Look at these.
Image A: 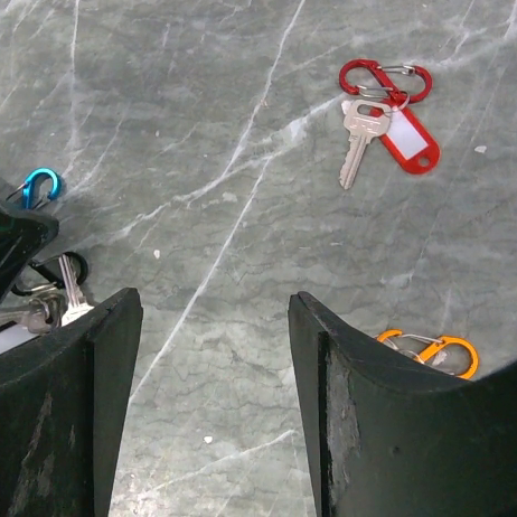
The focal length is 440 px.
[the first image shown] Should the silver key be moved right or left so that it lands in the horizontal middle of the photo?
left
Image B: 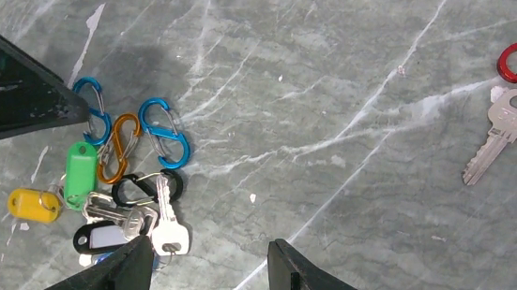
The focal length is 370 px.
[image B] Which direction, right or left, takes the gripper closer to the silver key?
right
